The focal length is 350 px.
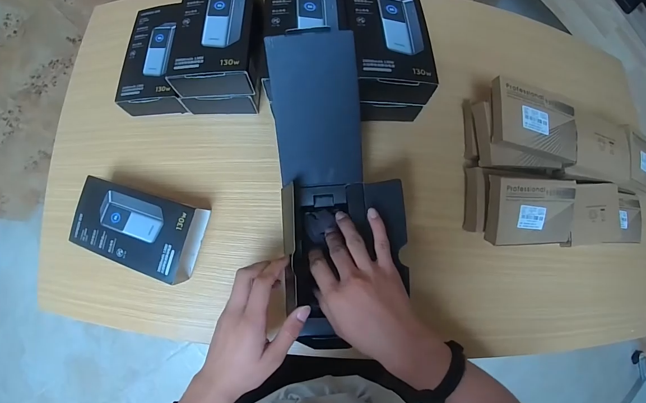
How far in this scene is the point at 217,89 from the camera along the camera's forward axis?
414mm

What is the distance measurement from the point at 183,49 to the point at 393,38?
0.833 ft

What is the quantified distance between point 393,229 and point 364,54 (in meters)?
0.20

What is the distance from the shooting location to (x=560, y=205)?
1.284 ft

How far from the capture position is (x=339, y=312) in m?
0.34

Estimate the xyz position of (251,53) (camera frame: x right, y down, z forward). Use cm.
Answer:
(-7.9, -17.8, 37.7)

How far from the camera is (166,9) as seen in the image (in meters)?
0.45

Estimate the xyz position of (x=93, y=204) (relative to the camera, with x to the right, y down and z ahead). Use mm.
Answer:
(-309, -2, 396)

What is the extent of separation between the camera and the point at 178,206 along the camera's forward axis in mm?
401

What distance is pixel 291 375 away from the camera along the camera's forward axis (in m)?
0.47

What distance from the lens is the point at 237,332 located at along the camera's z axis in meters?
0.31

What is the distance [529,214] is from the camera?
397mm

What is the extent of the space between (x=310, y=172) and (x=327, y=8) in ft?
0.69

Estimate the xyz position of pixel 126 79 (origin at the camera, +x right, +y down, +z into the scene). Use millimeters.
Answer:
(-280, -189, 428)

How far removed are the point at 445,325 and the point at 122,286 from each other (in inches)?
18.62

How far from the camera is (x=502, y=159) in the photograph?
418 mm

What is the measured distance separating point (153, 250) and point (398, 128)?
38.5 centimetres
